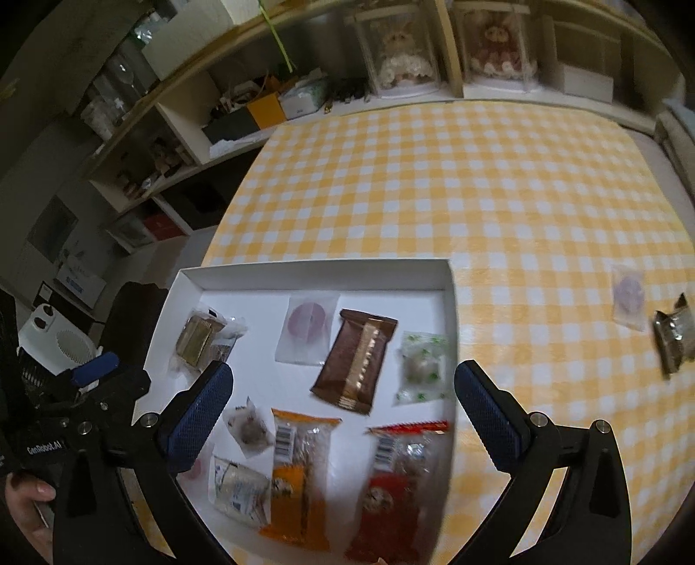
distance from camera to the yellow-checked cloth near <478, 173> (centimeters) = 30
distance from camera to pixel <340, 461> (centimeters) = 19
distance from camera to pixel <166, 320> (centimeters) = 28
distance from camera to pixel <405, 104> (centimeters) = 42
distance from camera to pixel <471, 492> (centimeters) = 15
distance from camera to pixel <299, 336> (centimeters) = 26
